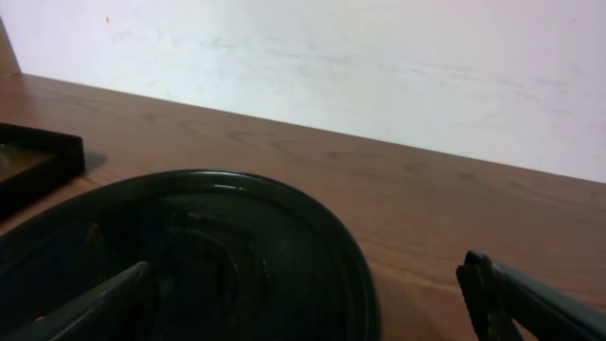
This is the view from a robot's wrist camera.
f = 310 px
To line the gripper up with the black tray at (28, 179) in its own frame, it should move 33 cm left and 9 cm down.
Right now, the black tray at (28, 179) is 42 cm from the gripper tips.
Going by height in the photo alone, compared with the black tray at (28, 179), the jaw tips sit lower.
